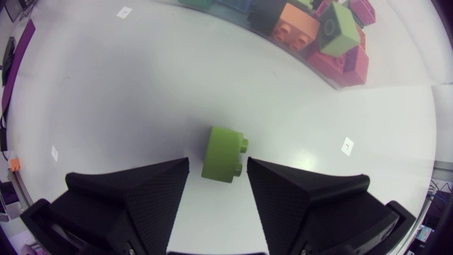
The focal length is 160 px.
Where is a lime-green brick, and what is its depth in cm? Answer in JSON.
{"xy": [223, 154], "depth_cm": 9.4}
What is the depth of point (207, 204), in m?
0.121
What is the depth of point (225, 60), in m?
0.127
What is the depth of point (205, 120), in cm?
12.4
